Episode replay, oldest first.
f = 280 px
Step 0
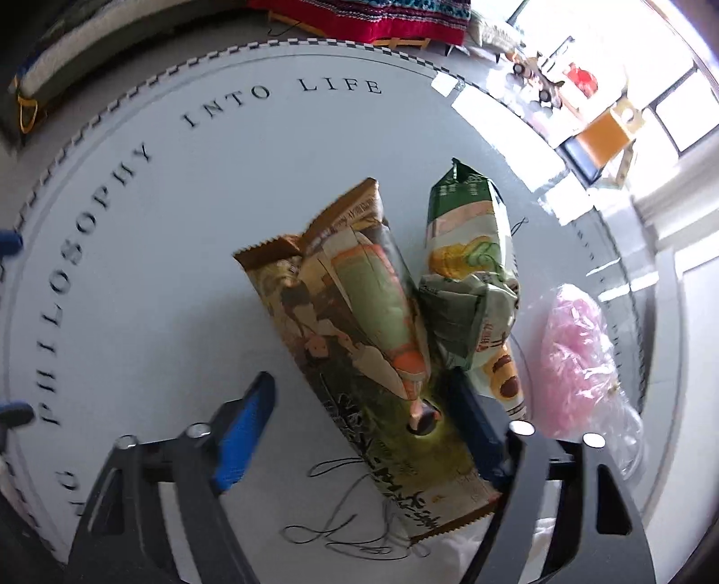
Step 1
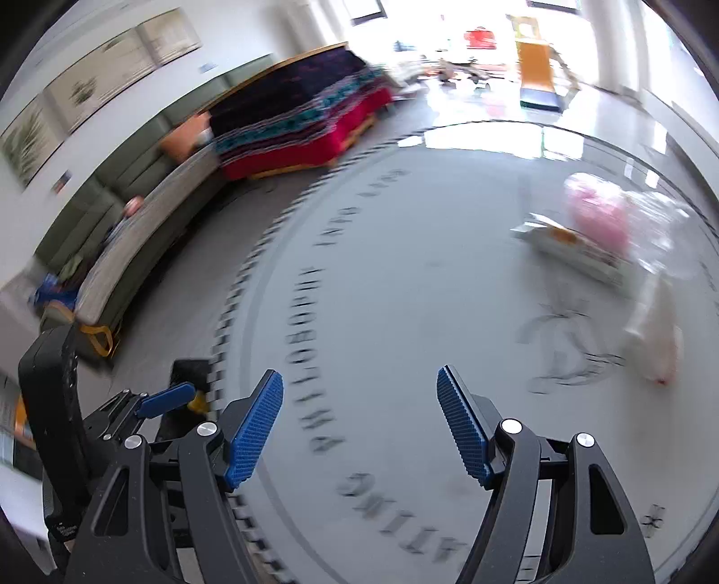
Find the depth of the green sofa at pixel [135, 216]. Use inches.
roughly 47.1 inches
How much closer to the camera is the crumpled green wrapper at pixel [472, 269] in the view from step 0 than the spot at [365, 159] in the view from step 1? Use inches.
14.7 inches
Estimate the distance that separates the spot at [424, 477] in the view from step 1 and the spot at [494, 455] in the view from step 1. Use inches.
roughly 5.0 inches
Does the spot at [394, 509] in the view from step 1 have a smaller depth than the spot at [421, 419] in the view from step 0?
no
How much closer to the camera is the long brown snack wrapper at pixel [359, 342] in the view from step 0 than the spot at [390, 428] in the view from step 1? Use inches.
4.1 inches
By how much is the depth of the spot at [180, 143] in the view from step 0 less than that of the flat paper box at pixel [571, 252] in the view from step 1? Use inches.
2.6 inches
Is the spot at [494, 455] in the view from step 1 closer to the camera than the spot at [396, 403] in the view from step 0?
yes
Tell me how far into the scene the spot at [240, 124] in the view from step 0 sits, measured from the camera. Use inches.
roughly 6.1 inches
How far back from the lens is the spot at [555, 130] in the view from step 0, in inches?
roughly 54.8 inches
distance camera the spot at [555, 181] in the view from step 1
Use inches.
roughly 11.3 inches
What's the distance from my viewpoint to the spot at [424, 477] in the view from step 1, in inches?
roughly 6.4 inches
